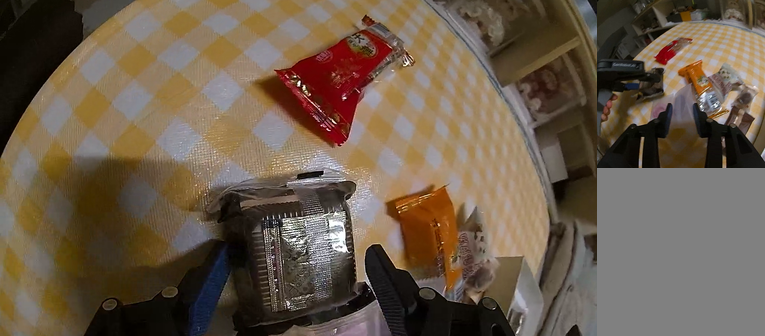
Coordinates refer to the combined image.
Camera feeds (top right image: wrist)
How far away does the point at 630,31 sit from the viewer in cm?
126.7

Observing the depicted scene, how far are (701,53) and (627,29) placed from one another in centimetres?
201.1

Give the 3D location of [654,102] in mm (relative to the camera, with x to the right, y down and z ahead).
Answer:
(-60, 41, 169)

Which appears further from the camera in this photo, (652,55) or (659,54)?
(652,55)

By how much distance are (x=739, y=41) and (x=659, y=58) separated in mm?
270

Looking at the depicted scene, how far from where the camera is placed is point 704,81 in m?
0.13

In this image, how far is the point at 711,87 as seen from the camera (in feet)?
0.42

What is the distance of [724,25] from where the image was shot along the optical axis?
0.25 meters

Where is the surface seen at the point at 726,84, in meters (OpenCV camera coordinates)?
(0.076, 0.000, 0.118)

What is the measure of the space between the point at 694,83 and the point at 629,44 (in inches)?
77.35

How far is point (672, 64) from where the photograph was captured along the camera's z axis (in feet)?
0.71

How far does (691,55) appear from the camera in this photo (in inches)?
8.29

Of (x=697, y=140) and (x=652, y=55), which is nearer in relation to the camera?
(x=697, y=140)

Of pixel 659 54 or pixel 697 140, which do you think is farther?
pixel 659 54

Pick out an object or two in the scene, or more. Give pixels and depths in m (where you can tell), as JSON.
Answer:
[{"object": "brown packet", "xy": [743, 120], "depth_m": 0.092}, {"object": "white-and-brown packet", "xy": [723, 79], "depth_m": 0.123}, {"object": "orange packet", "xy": [696, 77], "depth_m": 0.141}, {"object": "clear plastic bag", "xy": [681, 102]}, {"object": "clear-wrapped brown snack", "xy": [745, 97]}]

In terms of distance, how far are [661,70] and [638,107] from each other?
0.361ft

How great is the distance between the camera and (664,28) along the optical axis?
56.9cm

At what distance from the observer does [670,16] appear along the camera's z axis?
1.578ft
